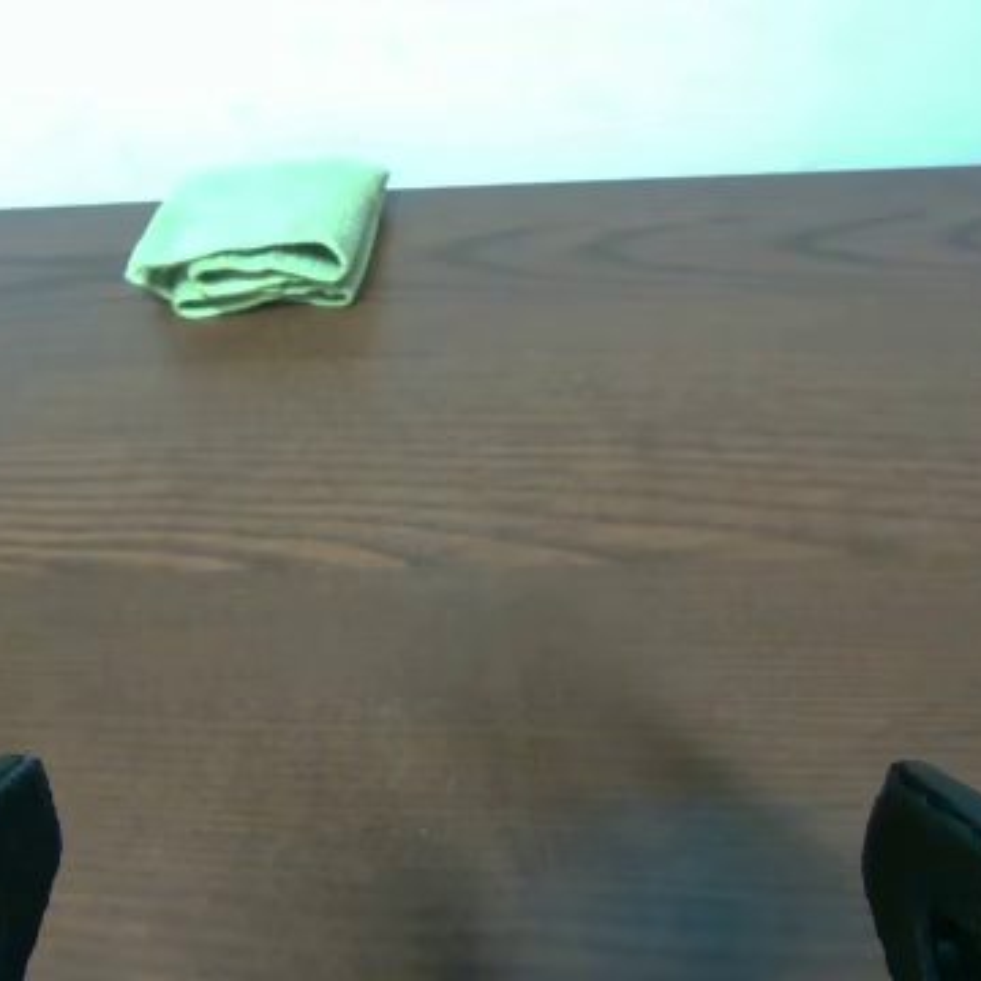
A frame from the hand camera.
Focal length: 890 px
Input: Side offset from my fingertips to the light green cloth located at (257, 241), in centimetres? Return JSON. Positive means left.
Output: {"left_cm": 10.0}
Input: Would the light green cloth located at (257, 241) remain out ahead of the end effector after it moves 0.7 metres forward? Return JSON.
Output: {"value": false}
